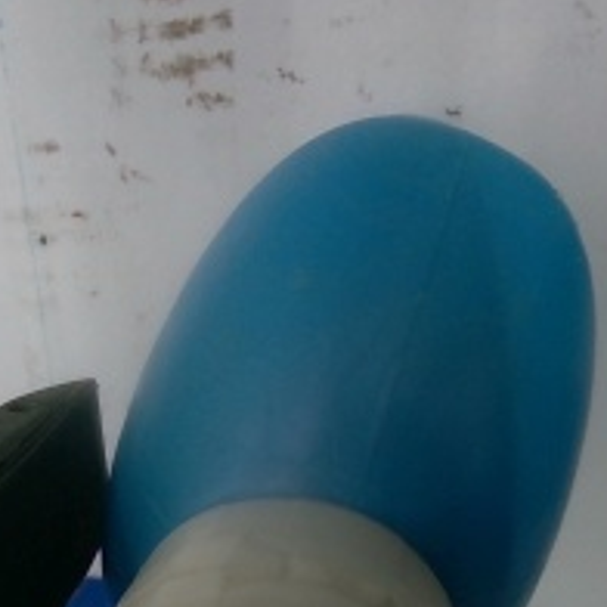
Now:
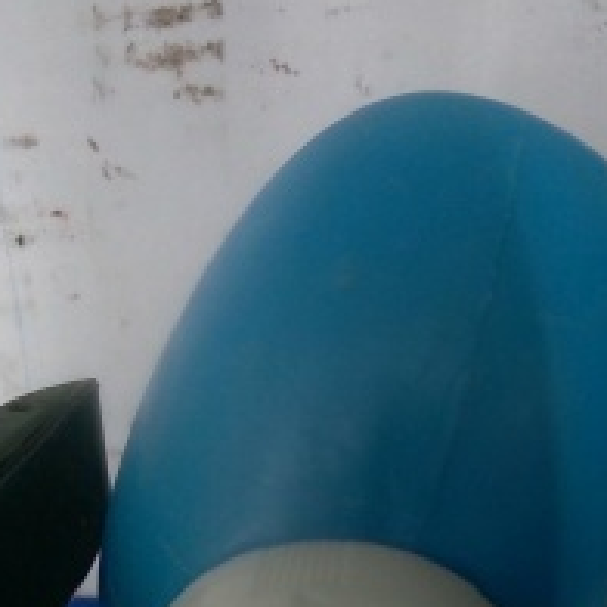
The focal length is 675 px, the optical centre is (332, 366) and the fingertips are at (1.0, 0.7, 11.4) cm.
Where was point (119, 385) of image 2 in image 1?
[131, 373]
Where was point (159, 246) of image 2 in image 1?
[173, 245]
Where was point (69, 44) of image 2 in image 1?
[88, 55]
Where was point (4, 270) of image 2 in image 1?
[28, 269]
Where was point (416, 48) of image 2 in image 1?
[416, 55]
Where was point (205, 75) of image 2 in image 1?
[216, 84]
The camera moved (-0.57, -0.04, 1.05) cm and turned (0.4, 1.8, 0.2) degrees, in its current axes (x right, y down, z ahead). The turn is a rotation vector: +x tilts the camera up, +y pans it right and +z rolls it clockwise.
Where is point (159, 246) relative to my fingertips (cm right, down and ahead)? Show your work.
Match in image 1: (173, 245)
Lens distortion: small
With the camera's turn undone = (173, 245) rotated by (-0.4, -1.8, -0.2) degrees = (150, 250)
Parallax in x = 150 - 159 = -9 px, too small to triangulate
Depth by eye ≈ 21.8 cm
Right of the camera = (x - centre x) × depth / focal length = (159 - 332) × 21.8 / 675 = -5.6 cm
Down from the camera = (y - centre y) × depth / focal length = (246 - 366) × 21.8 / 675 = -3.9 cm
Offset = (right, down, depth) - fingertips = (-5.6, -3.9, 21.8) - (1.0, 0.7, 11.4) = (-6.6, -4.6, 10.4) cm
Between the fingers? no
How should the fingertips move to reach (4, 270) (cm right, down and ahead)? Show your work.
Match in image 1: (28, 269)
Lens distortion: small
With the camera's turn undone = (28, 269) rotated by (-0.4, -1.8, -0.2) degrees = (2, 274)
Parallax in y = 274 - 270 = 4 px, too small to triangulate
Depth by eye ≈ 22.6 cm
Right of the camera = (x - centre x) × depth / focal length = (4 - 332) × 22.6 / 675 = -11.0 cm
Down from the camera = (y - centre y) × depth / focal length = (270 - 366) × 22.6 / 675 = -3.2 cm
Offset = (right, down, depth) - fingertips = (-11.0, -3.2, 22.6) - (1.0, 0.7, 11.4) = (-12.0, -3.9, 11.2) cm
Between the fingers? no
